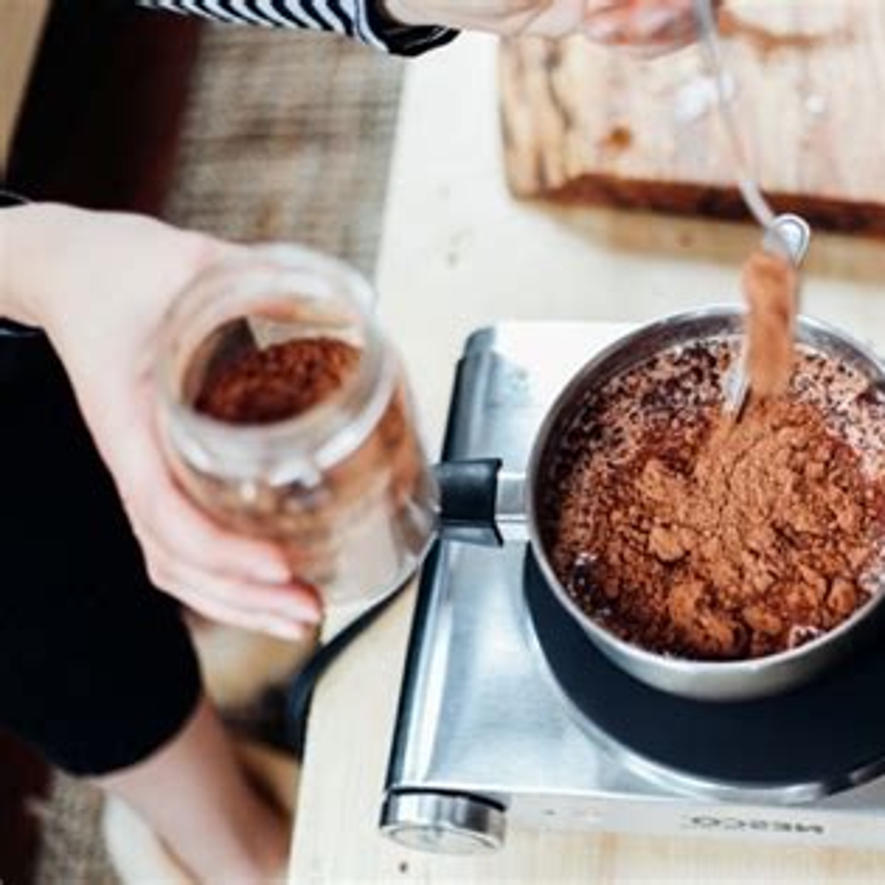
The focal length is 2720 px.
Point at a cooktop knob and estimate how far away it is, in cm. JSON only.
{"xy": [442, 821], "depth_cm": 110.5}
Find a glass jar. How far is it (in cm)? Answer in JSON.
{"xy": [313, 448], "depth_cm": 94.9}
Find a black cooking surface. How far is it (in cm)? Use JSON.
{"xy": [847, 692], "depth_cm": 107.0}
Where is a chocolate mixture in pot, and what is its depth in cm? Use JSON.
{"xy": [729, 504], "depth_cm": 105.7}
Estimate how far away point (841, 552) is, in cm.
104.4
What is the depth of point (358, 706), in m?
1.217
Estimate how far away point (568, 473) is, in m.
1.071
